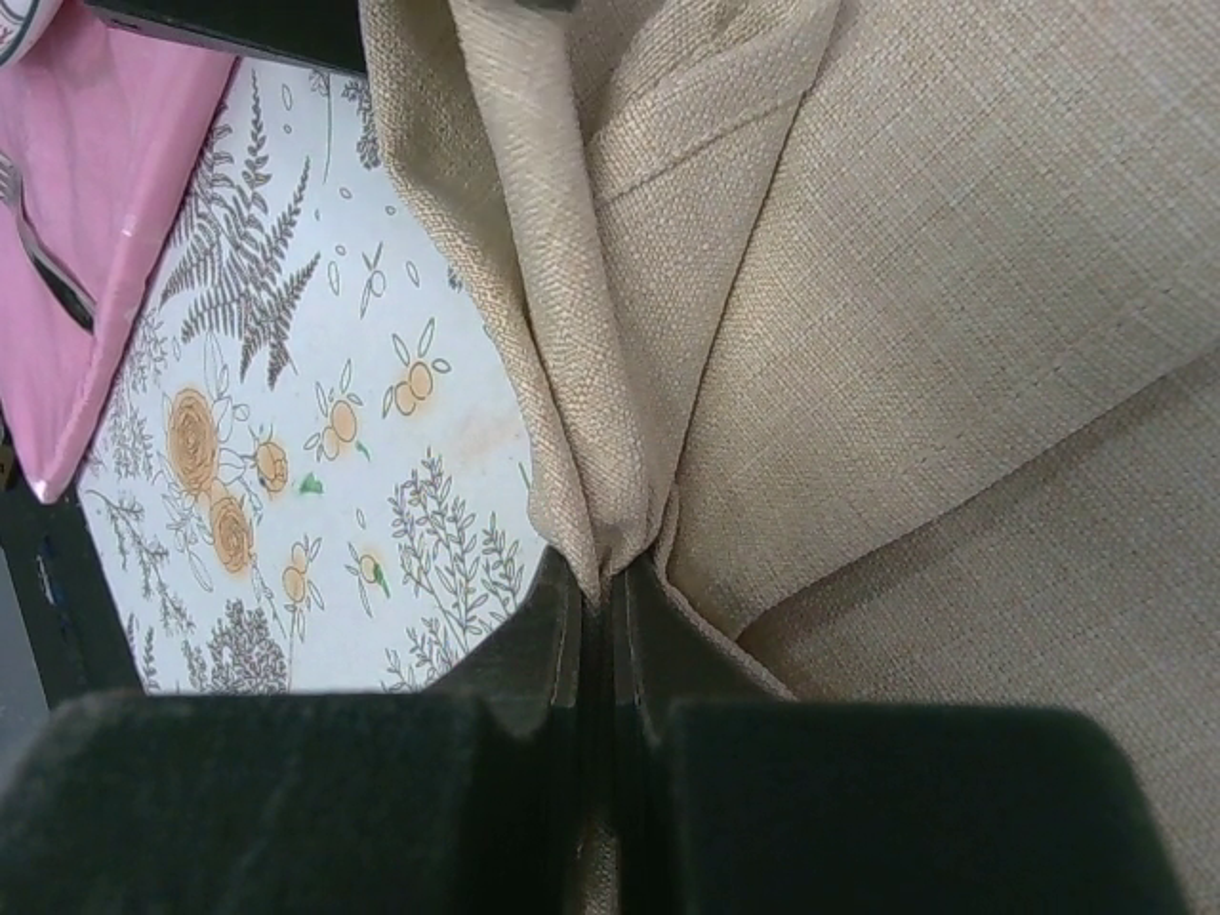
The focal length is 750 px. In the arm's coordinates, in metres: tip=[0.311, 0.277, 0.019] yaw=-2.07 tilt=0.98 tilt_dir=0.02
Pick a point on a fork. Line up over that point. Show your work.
Fork: at (65, 290)
Spot straight below the gripper: (625, 556)
Offset right in the picture ≈ -0.289 m
Offset up in the picture ≈ 0.081 m
Picture right, in the arm's axes = (cos(yaw), sin(yaw)) = (cos(-2.07), sin(-2.07)) = (-0.479, -0.878)
Picture up, in the arm's axes = (-sin(yaw), cos(yaw)) = (0.878, -0.479)
Move = offset right × picture right + offset up × picture up = -0.289 × (-0.479, -0.878) + 0.081 × (0.878, -0.479) = (0.210, 0.215) m
New position = tip + move = (0.311, 0.277) + (0.210, 0.215) = (0.521, 0.492) m
Distance to move = √(0.210² + 0.215²) = 0.301 m
Lined up already (within 0.02 m)? 0.301 ≥ 0.02, so no
